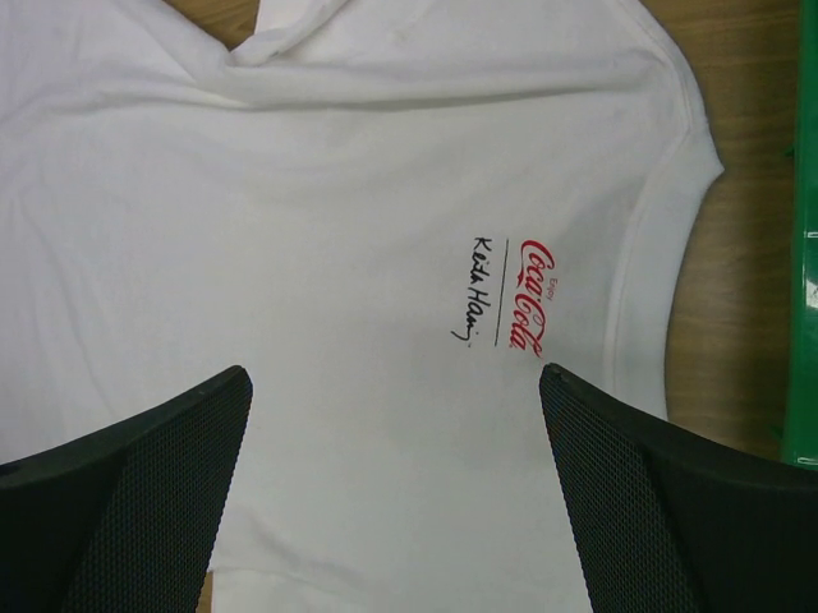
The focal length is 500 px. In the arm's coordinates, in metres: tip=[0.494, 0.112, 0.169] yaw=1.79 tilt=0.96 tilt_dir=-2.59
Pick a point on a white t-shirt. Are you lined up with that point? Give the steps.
White t-shirt: pixel (393, 204)
Where the gripper would land if lowered vertically: (513, 345)
Gap right in the image: about -0.073 m
Gap up in the image: about 0.086 m
Image right, in the arm's axes = (cos(yaw), sin(yaw)) = (cos(1.79), sin(1.79)) = (-0.217, 0.976)
Image up, in the arm's axes = (-sin(yaw), cos(yaw)) = (-0.976, -0.217)
Move = gap right * image right + gap up * image up = -0.073 * (-0.217, 0.976) + 0.086 * (-0.976, -0.217) = (-0.068, -0.090) m
Goal = tip + move = (0.494, 0.112) + (-0.068, -0.090) = (0.426, 0.022) m
Length of the move = sqrt((-0.068)^2 + (-0.090)^2) = 0.113 m
Lined up (within 0.02 m)? 0.113 >= 0.02, so no
